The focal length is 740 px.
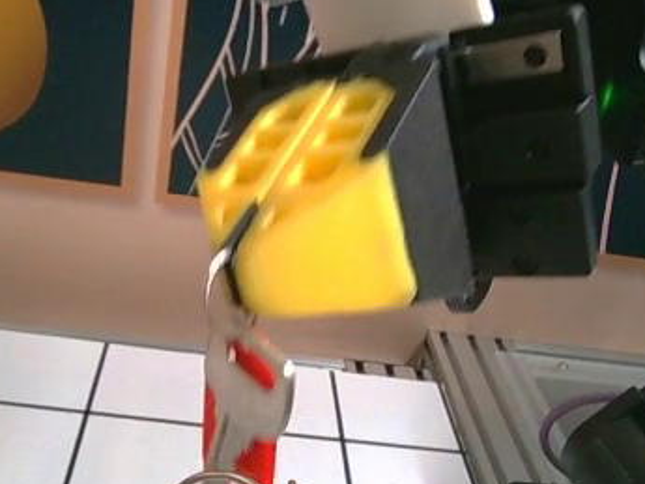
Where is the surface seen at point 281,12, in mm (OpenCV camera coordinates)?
(-34, -188, 611)

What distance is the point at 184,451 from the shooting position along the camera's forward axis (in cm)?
53.7

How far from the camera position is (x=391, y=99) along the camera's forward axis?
0.549 feet

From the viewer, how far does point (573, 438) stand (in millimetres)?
451

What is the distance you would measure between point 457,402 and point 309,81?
508 millimetres

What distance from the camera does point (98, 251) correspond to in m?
0.686

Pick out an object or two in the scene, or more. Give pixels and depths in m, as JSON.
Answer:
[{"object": "red-headed key", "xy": [253, 400], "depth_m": 0.151}]

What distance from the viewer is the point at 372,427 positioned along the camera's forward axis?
611 millimetres

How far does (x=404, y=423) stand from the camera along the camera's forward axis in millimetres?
622

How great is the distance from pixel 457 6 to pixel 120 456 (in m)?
0.427

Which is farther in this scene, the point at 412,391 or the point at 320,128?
the point at 412,391

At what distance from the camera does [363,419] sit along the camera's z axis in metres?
0.616

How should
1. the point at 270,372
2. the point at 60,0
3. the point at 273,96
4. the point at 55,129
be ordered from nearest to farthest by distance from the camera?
the point at 270,372
the point at 273,96
the point at 60,0
the point at 55,129

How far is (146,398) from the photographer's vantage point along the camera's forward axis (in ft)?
1.907

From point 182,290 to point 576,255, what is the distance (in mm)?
555

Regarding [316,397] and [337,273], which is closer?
[337,273]

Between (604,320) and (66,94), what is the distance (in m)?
0.572

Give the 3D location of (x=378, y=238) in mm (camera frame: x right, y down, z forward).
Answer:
(11, -1, 154)
